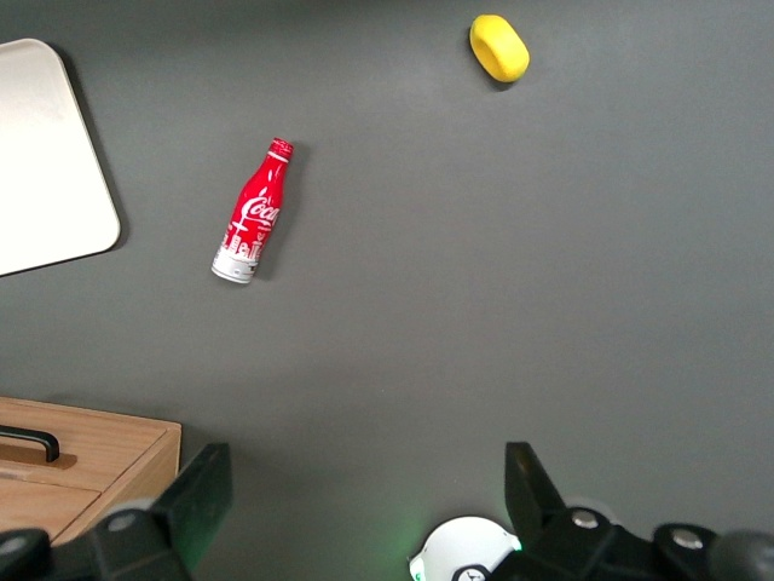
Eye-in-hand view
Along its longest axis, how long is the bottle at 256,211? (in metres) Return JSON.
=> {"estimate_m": 0.188}
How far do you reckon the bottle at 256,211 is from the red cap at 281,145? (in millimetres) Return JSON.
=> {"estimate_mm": 85}
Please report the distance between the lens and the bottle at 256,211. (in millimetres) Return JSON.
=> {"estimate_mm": 575}
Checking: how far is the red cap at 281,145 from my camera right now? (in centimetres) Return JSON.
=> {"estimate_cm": 56.9}
